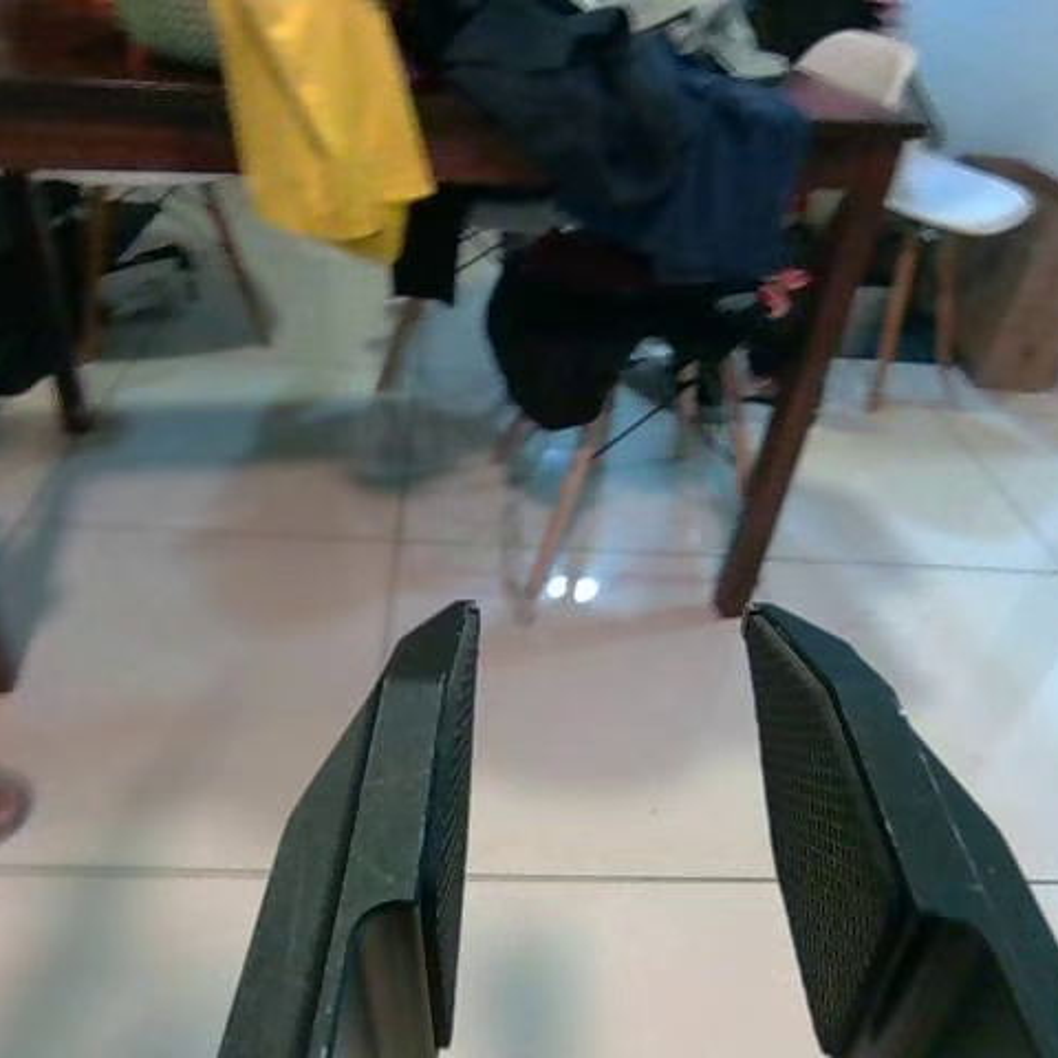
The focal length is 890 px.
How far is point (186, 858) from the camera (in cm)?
83.3
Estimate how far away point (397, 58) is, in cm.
65.4
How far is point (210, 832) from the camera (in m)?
0.857
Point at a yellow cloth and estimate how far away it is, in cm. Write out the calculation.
Position in the image: (316, 100)
Edge pixels: (237, 145), (416, 110)
Size in pixels = √((416 − 237)² + (145 − 110)²) = 182 px
True size ≈ 13.7 cm
Depth = focal length × true size ÷ size in pixels = 890 × 13.7 ÷ 182 = 67.0 cm
